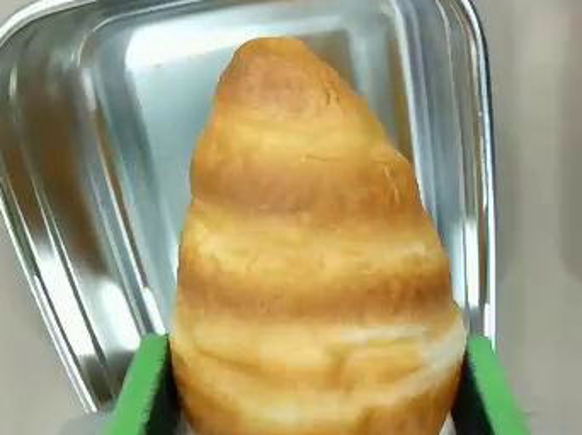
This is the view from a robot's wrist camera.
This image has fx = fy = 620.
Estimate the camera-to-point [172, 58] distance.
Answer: 190 mm
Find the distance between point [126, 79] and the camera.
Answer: 193 mm
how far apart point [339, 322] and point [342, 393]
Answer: 13 mm
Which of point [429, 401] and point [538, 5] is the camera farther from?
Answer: point [538, 5]
